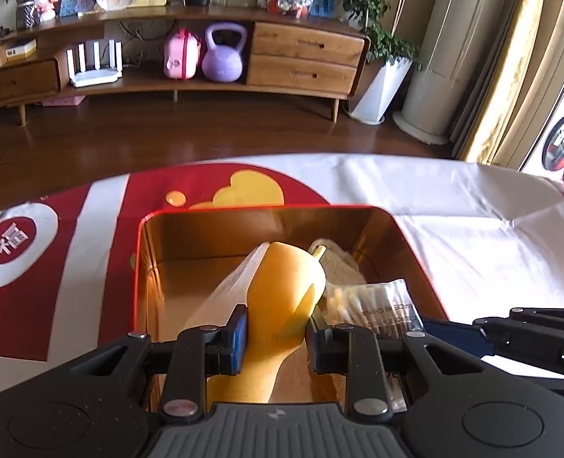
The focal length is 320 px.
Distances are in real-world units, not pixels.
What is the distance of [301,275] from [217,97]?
1587 millimetres

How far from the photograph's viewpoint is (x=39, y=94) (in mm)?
1044

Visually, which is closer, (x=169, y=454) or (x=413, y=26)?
(x=169, y=454)

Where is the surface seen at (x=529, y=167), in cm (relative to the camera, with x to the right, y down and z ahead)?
(143.6, -36.4, 144.9)

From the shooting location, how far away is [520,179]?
417 millimetres

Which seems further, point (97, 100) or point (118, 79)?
point (97, 100)

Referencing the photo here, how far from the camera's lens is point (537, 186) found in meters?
0.395

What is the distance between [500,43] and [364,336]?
1687 mm

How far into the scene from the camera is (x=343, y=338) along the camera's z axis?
9.9 cm

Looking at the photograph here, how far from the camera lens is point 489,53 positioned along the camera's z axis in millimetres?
1190

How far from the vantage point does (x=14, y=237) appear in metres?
0.222

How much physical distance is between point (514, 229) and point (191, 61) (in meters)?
1.294

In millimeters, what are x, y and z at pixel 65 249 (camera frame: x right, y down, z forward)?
(-182, 17, 229)

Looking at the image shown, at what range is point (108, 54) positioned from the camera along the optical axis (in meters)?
1.181

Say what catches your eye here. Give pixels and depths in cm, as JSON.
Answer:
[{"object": "yellow soft toy", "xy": [279, 293], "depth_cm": 12.4}]

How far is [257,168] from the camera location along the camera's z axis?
1.146 ft

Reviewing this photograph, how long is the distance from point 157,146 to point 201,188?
0.998 m

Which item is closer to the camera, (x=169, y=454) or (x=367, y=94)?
(x=169, y=454)
